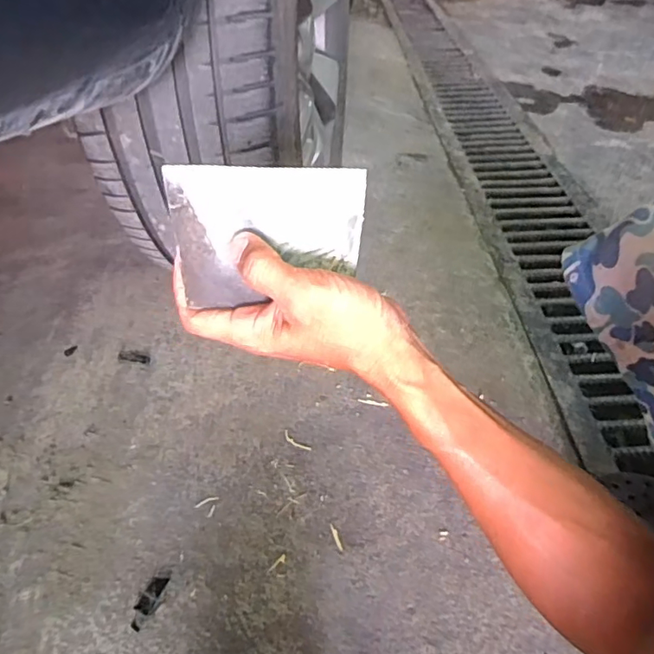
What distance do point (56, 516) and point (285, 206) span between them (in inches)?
20.71

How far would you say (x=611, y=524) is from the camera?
0.988 ft

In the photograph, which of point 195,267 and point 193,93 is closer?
point 195,267

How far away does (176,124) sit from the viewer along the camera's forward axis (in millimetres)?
597

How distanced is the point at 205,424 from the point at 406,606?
367mm

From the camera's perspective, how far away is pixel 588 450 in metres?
0.757

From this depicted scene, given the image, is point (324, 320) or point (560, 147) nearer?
point (324, 320)

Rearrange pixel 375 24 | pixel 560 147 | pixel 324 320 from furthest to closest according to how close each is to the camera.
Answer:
pixel 375 24, pixel 560 147, pixel 324 320

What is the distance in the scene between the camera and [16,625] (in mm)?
554

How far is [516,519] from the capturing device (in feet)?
0.999

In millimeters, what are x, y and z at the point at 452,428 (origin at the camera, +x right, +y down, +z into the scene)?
(75, 61, 314)

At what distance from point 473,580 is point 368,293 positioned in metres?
0.432

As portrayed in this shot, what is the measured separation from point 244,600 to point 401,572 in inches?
7.02

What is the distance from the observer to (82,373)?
83.1 centimetres

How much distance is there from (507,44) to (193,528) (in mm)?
2345

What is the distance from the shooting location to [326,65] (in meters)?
1.002

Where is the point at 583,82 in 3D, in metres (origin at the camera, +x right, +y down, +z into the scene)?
(0.915, -0.865, 1.960)

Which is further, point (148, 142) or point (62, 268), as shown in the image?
point (62, 268)

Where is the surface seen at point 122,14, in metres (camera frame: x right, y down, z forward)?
(-0.137, -0.208, 0.383)

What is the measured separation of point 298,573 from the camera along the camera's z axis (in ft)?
1.924

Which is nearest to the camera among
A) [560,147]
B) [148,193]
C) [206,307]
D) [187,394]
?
[206,307]

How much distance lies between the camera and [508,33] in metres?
2.391

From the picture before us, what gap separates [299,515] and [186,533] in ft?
0.445
